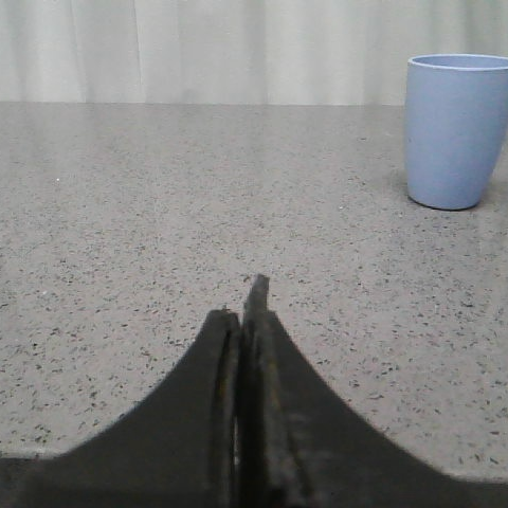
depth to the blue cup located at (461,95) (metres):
0.35
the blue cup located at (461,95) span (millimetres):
122
